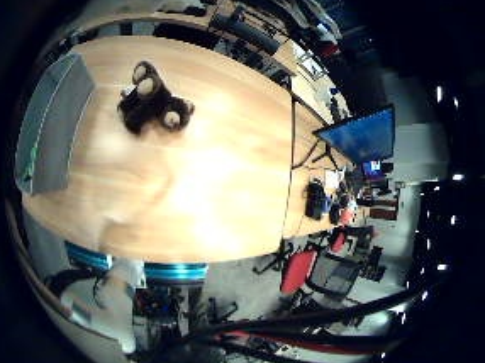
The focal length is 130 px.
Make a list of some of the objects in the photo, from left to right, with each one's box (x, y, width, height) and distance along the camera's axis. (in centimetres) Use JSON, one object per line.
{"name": "red office chair", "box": [280, 249, 37, 44], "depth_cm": 92.7}
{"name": "black bag", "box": [305, 180, 21, 41], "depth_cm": 59.5}
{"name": "red office chair", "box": [329, 229, 17, 24], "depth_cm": 142.5}
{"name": "black bag", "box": [329, 204, 12, 22], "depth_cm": 74.2}

